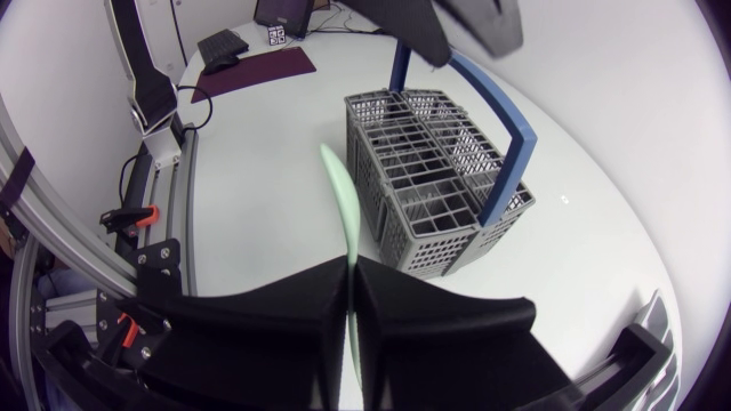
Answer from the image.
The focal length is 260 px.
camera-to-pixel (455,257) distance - 24.9 cm
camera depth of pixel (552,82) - 53.4 cm
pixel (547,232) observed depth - 33.3 cm
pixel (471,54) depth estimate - 79.6 cm
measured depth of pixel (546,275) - 28.6 cm
